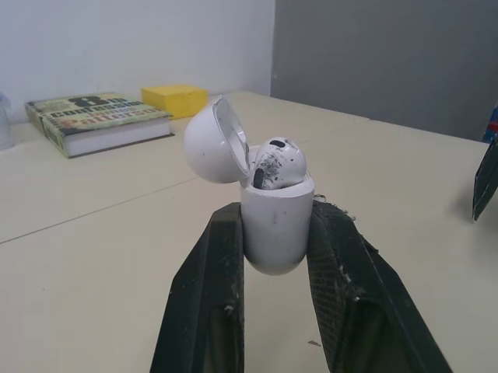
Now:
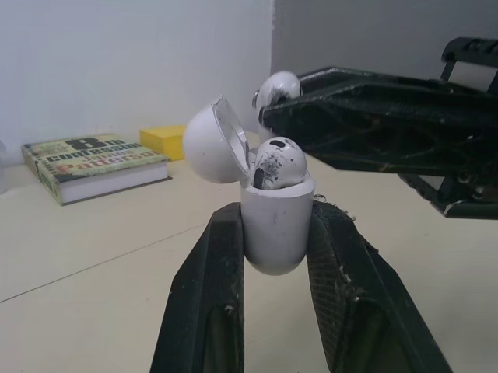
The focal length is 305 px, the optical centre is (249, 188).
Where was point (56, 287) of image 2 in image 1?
[68, 227]
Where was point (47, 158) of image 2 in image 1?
[51, 114]
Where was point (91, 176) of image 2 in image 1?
[95, 130]
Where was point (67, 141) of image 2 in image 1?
[70, 99]
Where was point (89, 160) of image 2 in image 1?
[92, 116]
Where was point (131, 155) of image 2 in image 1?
[134, 112]
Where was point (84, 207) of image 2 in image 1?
[90, 160]
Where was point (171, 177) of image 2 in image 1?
[173, 134]
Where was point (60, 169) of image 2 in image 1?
[64, 123]
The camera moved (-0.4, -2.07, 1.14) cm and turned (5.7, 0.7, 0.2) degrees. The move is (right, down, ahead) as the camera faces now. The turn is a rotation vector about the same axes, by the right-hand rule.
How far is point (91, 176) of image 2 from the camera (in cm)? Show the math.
Match in image 1: (95, 130)
Lens distortion: small
Corrected for the turn = (95, 130) rotated by (-5.7, -0.7, -0.2) degrees = (92, 161)
Disparity in y = 161 − 176 = -15 px
Pixels from centre = 161 − 188 = -27 px
Depth = (focal length × move down − pixels from centre × move ahead) ÷ disparity = (305 × (-2.07) − (-27) × 1.14) ÷ (-15) = (-631.35 − (-30.78)) ÷ (-15) = -600.57 ÷ (-15) = 40.0 cm
